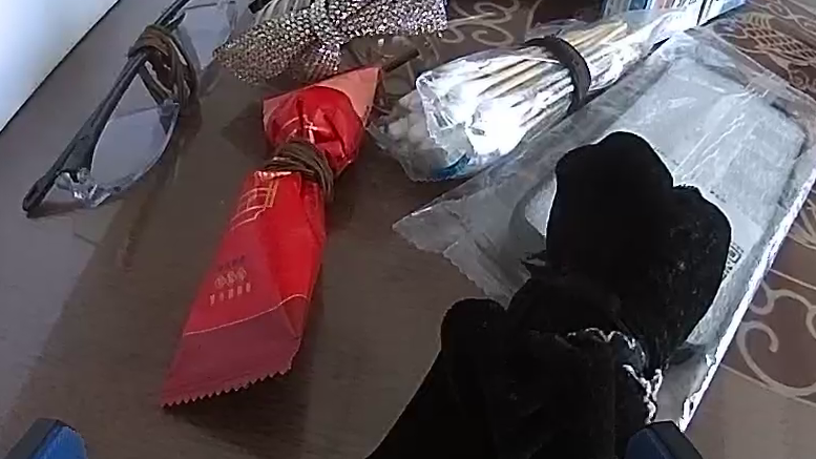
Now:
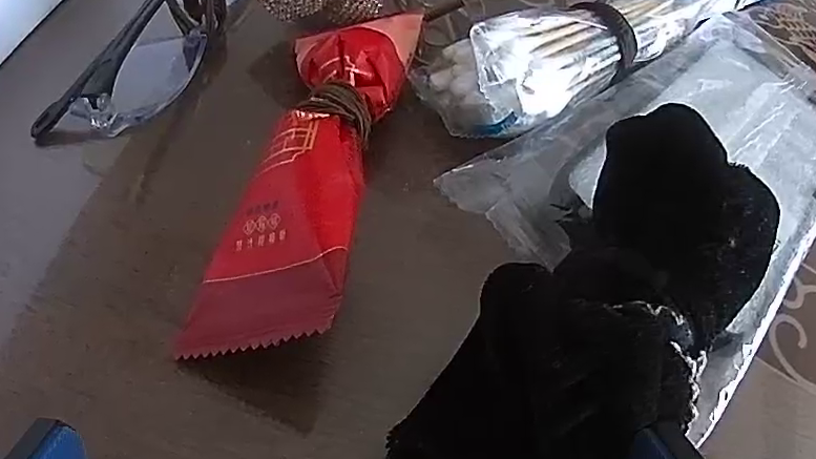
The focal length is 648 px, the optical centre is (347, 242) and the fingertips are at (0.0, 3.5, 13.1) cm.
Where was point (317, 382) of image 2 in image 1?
[293, 421]
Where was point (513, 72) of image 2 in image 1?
[461, 117]
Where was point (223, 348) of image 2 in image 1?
[200, 393]
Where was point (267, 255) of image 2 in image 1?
[236, 307]
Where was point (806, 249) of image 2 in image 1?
[771, 255]
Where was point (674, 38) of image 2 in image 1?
[631, 62]
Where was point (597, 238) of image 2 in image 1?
[551, 269]
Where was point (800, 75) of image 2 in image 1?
[763, 83]
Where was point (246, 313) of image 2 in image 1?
[220, 361]
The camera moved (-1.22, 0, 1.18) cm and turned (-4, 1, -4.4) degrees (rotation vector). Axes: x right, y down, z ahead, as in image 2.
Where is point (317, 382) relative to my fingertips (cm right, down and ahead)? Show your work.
Match in image 1: (293, 421)
Lens distortion: small
With the camera's turn undone = (293, 421) rotated by (4, -1, 4.4) degrees = (271, 368)
Shift in x = 271 - 317 = -46 px
Pixels from centre = 271 - 347 = -76 px
Depth = (focal length × move right - pixels from centre × move ahead) / shift = (648 × (-1.22) - (-76) × 1.18) / (-46) = (-790.56 - (-89.68)) / (-46) = -700.88 / (-46) = 15.2 cm
Right of the camera = (x - centre x) × depth / focal length = (317 - 347) × 15.2 / 648 = -0.7 cm
Down from the camera = (y - centre y) × depth / focal length = (382 - 242) × 15.2 / 648 = 3.3 cm
From the fingertips = (right, down, depth) - fingertips = (-0.7, 3.3, 15.2) - (0.0, 3.5, 13.1) = (-0.7, -0.2, 2.1) cm
Between the fingers? no
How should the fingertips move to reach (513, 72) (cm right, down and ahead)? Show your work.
Match in image 1: (461, 117)
Lens distortion: too large to triangulate
Depth ≈ 17.3 cm
Right of the camera ≈ 4.6 cm
Down from the camera ≈ -4.8 cm
From the fingertips = (right, down, depth) - fingertips = (4.6, -4.8, 17.3) - (0.0, 3.5, 13.1) = (4.6, -8.3, 4.2) cm
Between the fingers? no
